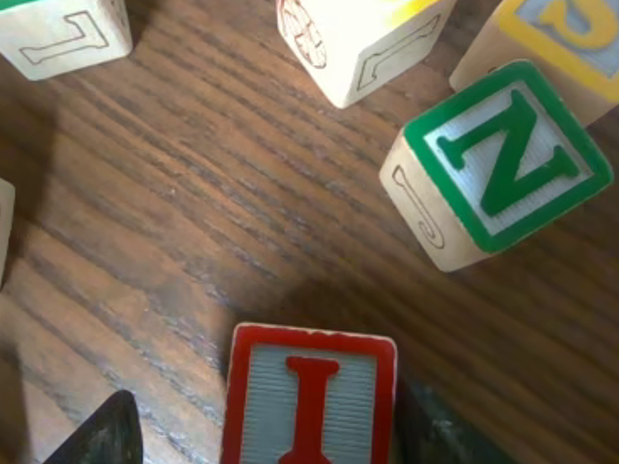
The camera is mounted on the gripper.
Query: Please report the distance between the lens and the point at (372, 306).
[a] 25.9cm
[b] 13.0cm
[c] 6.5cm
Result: [b]
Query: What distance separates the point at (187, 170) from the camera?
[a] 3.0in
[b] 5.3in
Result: [b]
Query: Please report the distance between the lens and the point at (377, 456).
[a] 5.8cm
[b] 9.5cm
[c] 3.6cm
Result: [b]
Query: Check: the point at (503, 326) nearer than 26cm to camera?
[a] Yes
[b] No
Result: [a]
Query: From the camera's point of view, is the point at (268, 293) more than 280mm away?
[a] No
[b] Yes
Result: [a]
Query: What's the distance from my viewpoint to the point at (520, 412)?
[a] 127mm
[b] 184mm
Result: [a]
